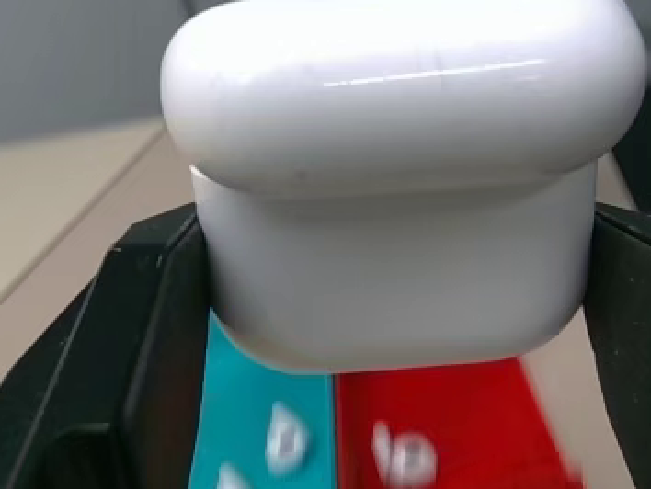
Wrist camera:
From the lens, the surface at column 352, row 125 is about 7.2 centimeters away.
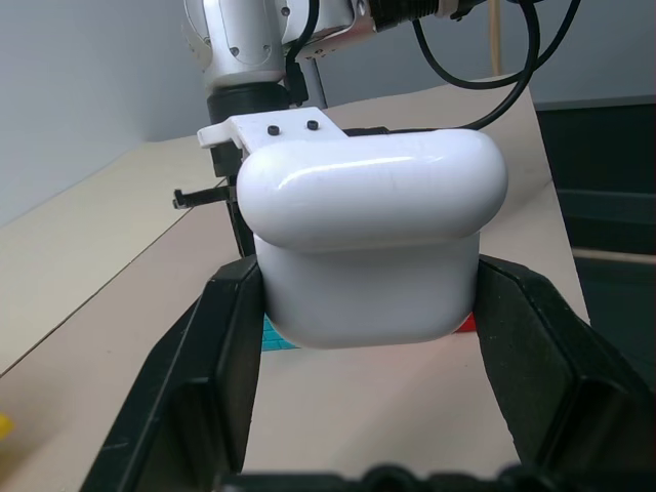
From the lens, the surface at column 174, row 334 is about 6.7 centimeters away.
